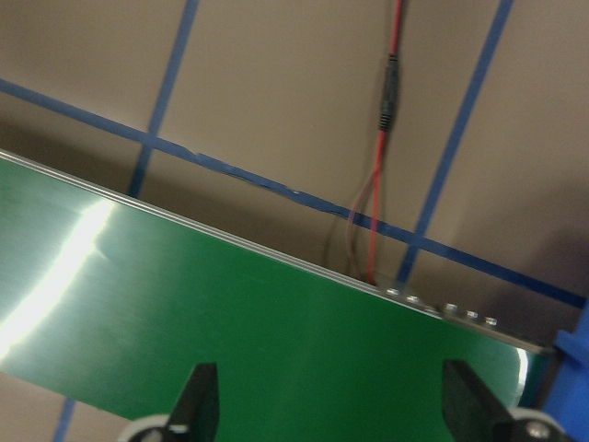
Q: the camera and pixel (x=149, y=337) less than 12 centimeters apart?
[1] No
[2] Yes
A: 1
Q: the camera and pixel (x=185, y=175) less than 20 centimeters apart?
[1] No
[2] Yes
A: 1
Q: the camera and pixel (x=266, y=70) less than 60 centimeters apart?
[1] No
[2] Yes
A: 2
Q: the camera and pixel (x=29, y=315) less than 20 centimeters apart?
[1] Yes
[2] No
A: 2
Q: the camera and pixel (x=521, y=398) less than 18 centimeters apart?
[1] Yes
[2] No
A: 2
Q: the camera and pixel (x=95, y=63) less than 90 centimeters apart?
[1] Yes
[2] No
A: 1
